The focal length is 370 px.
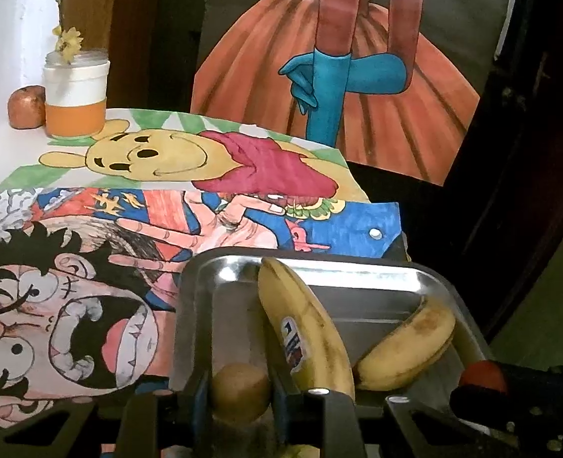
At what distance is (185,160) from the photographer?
1.271 feet

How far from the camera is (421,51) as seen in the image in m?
0.657

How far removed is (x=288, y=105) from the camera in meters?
0.712

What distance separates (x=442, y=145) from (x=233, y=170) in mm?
588

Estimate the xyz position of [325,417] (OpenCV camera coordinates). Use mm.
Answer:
(12, 45, 82)

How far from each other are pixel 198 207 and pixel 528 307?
2.348 feet

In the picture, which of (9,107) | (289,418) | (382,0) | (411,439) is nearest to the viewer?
(411,439)

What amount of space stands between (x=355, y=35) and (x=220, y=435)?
70.1 centimetres

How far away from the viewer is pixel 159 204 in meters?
0.281

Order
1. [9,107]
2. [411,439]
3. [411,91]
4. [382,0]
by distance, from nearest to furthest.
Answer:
[411,439] < [9,107] < [382,0] < [411,91]

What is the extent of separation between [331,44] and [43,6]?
50.0 cm

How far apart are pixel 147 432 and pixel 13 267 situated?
0.201m

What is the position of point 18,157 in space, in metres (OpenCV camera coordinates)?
(-0.283, -0.091, 0.330)

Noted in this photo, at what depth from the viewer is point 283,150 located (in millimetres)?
473

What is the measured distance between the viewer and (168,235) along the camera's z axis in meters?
0.264

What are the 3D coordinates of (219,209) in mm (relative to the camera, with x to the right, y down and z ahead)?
(-48, -15, 288)

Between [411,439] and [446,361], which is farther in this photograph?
[446,361]

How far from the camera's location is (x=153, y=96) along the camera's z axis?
67.9 cm

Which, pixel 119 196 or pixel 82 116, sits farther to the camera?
pixel 82 116

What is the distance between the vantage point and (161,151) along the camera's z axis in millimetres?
396

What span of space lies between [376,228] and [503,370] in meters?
0.168

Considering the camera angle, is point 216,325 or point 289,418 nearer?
point 289,418

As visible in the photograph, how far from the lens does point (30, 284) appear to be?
0.193m
